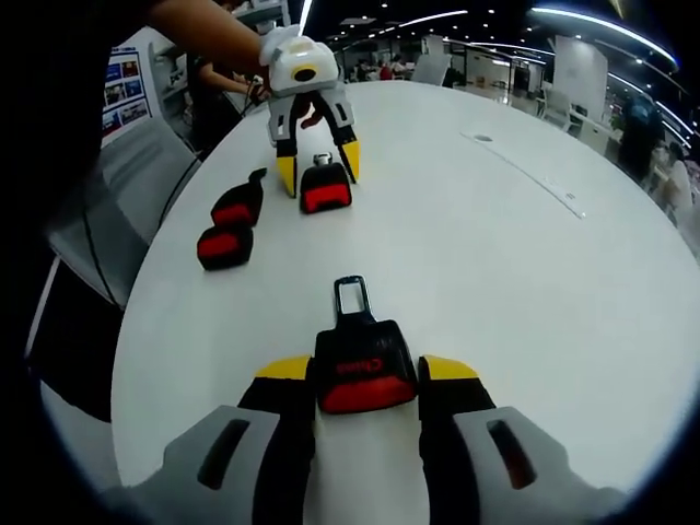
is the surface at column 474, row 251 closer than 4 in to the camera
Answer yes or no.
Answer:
no
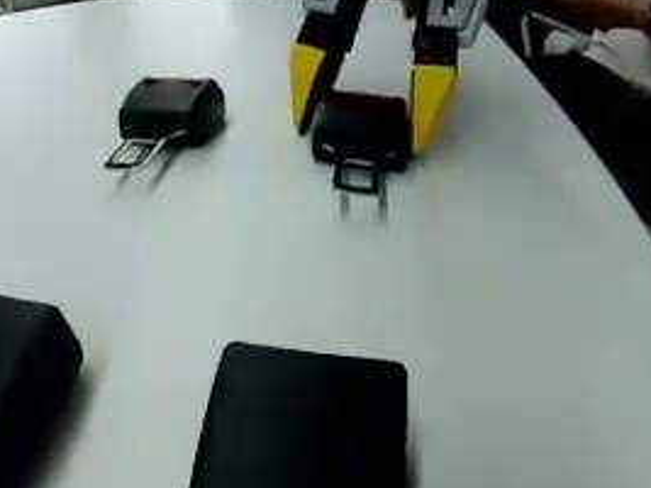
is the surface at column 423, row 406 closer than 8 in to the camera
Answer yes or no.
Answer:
yes
